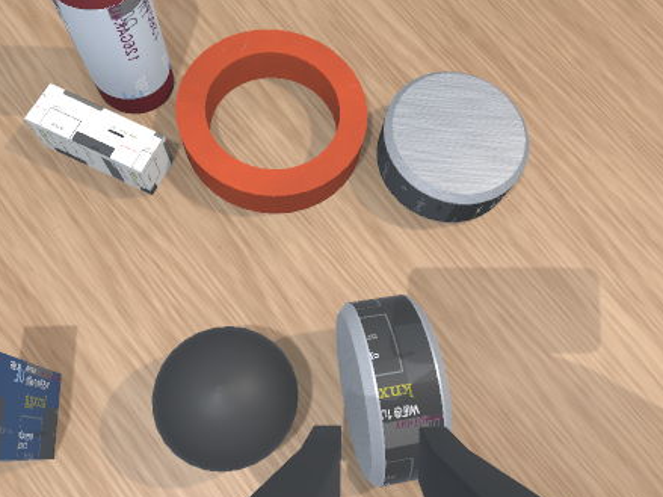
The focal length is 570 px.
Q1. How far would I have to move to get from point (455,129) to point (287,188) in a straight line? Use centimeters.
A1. 10 cm

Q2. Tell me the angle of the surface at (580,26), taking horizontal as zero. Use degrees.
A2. 0°

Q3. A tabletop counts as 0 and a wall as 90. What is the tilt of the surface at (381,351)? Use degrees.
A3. 16°

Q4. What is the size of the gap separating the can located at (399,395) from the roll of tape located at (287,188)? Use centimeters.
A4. 7 cm

